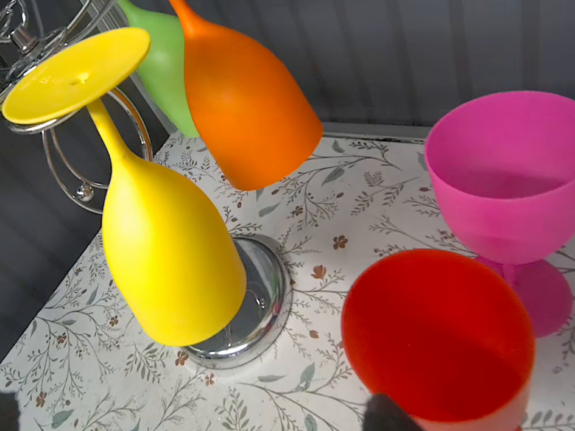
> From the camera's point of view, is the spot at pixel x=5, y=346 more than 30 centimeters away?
Yes
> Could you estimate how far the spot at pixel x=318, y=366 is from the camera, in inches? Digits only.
16.1
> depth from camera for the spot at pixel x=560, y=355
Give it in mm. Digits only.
363
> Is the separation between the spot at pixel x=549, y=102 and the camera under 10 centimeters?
No
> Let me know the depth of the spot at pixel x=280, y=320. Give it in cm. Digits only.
44.4
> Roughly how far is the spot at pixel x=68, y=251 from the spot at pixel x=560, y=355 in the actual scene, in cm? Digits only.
63.6
